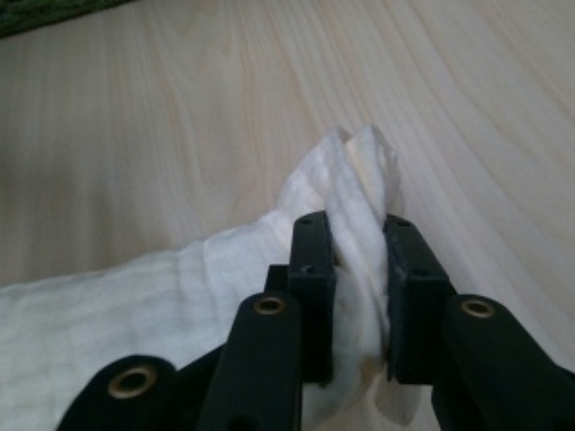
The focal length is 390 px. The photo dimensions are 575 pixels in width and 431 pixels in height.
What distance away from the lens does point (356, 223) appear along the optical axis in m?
0.094

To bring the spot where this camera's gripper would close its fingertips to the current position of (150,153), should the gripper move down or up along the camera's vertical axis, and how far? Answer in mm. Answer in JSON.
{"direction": "up", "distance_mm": 38}

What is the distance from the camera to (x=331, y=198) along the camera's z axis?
0.104 m

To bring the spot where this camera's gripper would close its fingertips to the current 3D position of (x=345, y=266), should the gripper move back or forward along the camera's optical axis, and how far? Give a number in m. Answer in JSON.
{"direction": "back", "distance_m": 0.021}

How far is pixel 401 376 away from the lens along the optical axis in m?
0.076

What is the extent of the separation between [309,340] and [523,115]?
16.6 cm

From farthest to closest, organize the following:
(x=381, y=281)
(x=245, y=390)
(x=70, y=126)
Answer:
(x=70, y=126) > (x=381, y=281) > (x=245, y=390)

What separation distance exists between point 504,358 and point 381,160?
0.068 meters

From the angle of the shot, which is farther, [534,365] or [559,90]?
[559,90]

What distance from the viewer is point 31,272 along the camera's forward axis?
0.593ft

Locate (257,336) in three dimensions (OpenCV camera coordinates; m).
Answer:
(-0.005, 0.019, 0.062)

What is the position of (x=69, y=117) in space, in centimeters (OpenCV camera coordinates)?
(-12.0, -5.4, 22.2)

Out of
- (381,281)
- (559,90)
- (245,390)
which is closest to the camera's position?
(245,390)

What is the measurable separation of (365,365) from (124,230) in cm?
13.8

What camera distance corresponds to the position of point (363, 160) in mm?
111

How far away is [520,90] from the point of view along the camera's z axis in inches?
7.27

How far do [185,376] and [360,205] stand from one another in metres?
0.056

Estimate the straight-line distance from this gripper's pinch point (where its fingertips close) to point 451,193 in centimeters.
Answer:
8.0

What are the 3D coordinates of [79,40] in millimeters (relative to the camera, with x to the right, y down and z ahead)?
(-130, -110, 253)

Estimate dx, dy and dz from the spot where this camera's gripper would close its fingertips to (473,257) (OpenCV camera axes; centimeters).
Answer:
(5.9, 1.1, 4.1)

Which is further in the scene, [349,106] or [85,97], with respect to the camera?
[85,97]

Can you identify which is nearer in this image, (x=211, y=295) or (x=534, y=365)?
(x=534, y=365)

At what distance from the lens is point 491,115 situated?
0.181 metres

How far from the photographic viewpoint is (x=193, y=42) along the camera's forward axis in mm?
235

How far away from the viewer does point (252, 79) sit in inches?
8.41

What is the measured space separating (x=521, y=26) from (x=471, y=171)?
10.1 centimetres

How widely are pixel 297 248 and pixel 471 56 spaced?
0.175 meters
